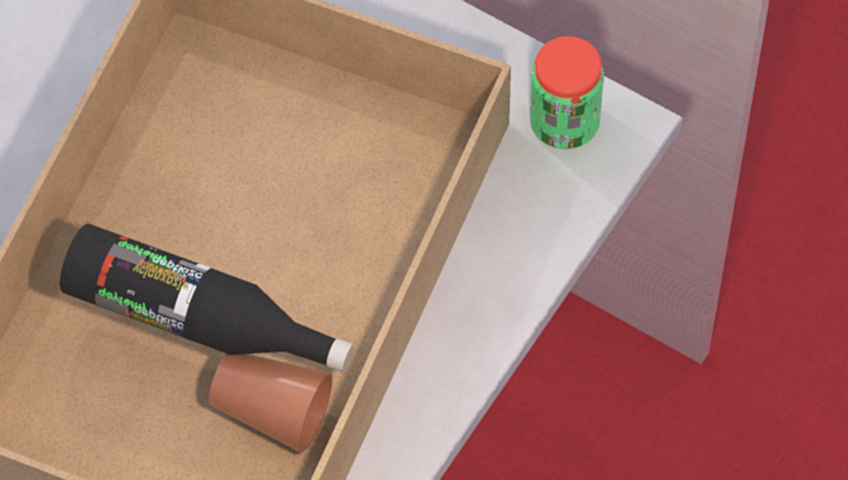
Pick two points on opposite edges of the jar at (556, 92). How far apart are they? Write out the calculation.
True size: about 7.3 cm
Endpoints: (531, 91), (601, 94)
Size in the image = sqrt((601 - 531)^2 + (94 - 91)^2) = 70 px
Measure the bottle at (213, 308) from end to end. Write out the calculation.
True size: about 30.7 cm
Endpoints: (66, 254), (350, 359)
Size in the image = sqrt((350 - 66)^2 + (359 - 254)^2) = 303 px
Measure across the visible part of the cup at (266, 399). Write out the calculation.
True size: about 7.2 cm
Endpoints: (253, 427), (285, 363)
Size in the image = sqrt((285 - 253)^2 + (427 - 363)^2) = 72 px
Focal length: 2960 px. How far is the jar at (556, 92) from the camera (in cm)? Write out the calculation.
Distance from the camera = focal length * true size / size in the image = 2960 * 7.3 / 70 = 308.7 cm
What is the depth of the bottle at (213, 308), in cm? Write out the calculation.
Distance from the camera = focal length * true size / size in the image = 2960 * 30.7 / 303 = 299.9 cm
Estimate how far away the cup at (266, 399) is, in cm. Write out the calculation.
Distance from the camera = focal length * true size / size in the image = 2960 * 7.2 / 72 = 296.0 cm
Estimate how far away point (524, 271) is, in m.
3.108
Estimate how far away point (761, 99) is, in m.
4.210
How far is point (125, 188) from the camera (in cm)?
315.7
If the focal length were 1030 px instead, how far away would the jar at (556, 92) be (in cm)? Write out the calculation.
Distance from the camera = focal length * true size / size in the image = 1030 * 7.3 / 70 = 107.4 cm
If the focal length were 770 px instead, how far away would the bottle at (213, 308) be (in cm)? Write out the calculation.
Distance from the camera = focal length * true size / size in the image = 770 * 30.7 / 303 = 78.0 cm
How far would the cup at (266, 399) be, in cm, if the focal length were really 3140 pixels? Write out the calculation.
Distance from the camera = focal length * true size / size in the image = 3140 * 7.2 / 72 = 314.0 cm
